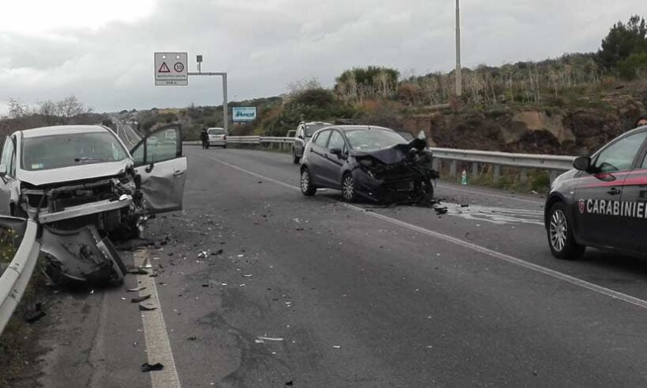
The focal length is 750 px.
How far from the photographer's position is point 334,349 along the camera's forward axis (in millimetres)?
5855

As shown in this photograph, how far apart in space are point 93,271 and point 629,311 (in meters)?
5.42

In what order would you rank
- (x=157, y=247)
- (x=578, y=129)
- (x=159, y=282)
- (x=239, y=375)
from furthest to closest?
(x=578, y=129) → (x=157, y=247) → (x=159, y=282) → (x=239, y=375)

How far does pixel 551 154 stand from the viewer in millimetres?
28016

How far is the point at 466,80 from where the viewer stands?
3834cm

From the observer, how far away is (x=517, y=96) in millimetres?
34000

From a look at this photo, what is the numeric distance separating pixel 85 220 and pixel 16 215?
44.5 inches

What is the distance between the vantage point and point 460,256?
31.4ft

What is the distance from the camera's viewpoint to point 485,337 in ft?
19.8

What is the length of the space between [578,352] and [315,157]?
476 inches

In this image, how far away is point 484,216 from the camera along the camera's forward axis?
44.2 ft

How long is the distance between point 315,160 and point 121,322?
10.8 meters

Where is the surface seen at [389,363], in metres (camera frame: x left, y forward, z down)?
(-0.48, 5.49, 1.23)

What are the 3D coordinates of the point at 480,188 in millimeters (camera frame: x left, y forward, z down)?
(-4088, 19594, -154)

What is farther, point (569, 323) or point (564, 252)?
point (564, 252)

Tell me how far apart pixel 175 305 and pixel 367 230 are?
206 inches

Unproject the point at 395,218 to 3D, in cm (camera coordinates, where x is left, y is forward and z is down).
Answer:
(-128, 1345, 45)

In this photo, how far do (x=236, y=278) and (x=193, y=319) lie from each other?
1.78 metres

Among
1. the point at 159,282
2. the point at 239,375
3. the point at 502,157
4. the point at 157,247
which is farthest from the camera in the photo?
the point at 502,157

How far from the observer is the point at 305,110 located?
49.6 meters

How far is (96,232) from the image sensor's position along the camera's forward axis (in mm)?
8734

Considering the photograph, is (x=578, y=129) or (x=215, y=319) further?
(x=578, y=129)

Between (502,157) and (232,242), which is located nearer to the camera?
(232,242)
